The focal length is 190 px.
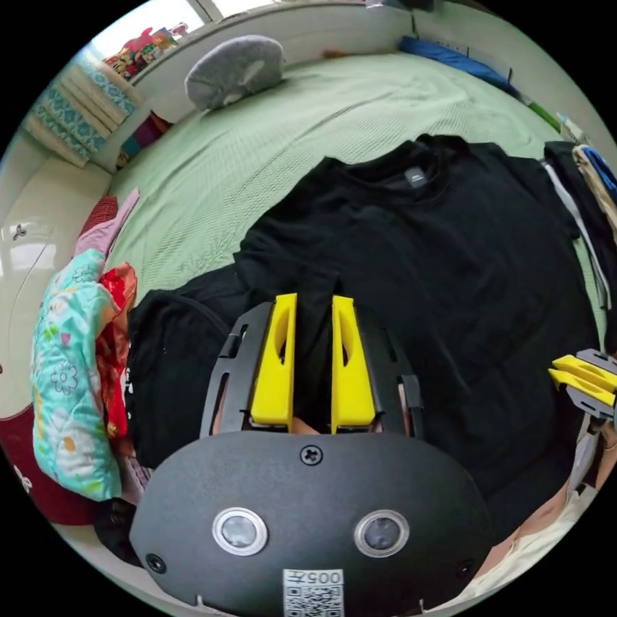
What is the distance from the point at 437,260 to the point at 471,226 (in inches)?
2.76

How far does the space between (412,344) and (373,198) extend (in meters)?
0.151

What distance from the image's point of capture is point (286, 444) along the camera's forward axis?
4.8 cm

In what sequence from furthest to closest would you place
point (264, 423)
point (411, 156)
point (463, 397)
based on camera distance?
point (411, 156), point (463, 397), point (264, 423)

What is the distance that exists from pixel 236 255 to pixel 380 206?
0.531 ft

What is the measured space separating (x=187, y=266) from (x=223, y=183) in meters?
0.150

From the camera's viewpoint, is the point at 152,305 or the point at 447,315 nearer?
the point at 447,315

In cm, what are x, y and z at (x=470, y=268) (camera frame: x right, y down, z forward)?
(16.2, -4.0, 14.9)

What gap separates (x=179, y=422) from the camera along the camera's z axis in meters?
0.179

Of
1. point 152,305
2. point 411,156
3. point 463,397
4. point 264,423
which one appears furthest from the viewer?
point 152,305

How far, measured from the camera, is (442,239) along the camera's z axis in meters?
0.159

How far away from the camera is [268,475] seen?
0.136 feet

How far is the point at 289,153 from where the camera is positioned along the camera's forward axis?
0.775 ft

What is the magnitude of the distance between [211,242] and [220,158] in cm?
22.8

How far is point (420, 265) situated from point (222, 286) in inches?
7.73

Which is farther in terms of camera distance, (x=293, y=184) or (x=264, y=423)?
(x=293, y=184)

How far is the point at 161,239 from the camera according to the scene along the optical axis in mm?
290

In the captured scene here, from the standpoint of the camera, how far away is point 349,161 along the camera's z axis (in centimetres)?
20.6

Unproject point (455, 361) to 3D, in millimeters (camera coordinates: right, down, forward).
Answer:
(133, 48, 141)

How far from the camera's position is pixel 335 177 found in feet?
0.593

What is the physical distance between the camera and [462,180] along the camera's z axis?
16.3cm

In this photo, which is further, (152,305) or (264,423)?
(152,305)

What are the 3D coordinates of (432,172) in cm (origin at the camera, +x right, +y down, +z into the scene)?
(14.8, -16.6, 16.8)
